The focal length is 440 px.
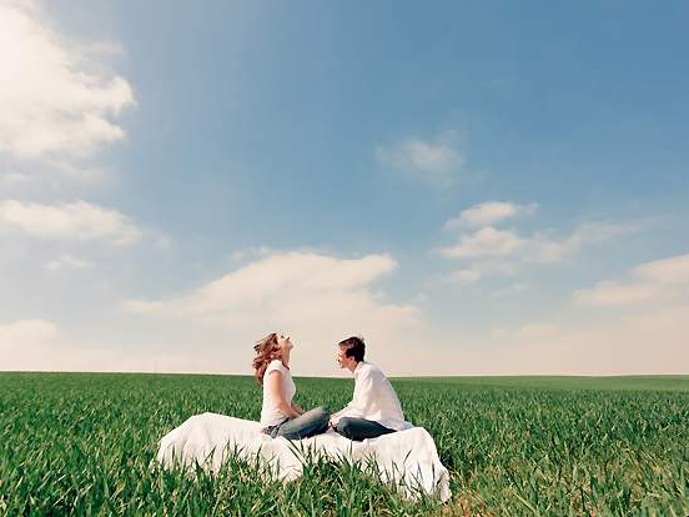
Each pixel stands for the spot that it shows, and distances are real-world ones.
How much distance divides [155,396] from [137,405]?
3.41m

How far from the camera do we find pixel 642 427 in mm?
9213

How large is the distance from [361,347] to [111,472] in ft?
11.5

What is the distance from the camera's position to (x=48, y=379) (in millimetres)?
29027

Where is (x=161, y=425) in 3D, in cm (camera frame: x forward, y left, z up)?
(873, 372, -340)

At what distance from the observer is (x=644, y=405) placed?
45.9ft

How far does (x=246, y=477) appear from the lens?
514 centimetres

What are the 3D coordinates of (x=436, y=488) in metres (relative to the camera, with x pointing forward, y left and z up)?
(5.14, -1.07, -2.71)

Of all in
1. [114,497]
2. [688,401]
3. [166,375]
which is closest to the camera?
[114,497]

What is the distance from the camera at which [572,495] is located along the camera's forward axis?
446 centimetres

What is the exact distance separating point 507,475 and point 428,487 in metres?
1.21

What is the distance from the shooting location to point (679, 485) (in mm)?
4438

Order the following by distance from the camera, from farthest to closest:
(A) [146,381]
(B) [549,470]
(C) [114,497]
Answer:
(A) [146,381]
(B) [549,470]
(C) [114,497]

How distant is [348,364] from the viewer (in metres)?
6.48

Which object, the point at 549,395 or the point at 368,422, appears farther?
the point at 549,395

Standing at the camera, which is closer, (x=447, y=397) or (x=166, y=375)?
(x=447, y=397)

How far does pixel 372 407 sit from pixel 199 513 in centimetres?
293

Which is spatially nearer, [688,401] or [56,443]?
[56,443]

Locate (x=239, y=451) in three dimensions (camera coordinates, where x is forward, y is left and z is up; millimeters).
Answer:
(5556, 1360, -2490)

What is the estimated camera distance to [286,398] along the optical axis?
254 inches

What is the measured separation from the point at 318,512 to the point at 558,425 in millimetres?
6111

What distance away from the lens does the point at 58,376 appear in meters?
33.2

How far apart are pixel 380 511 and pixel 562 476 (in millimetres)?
2660
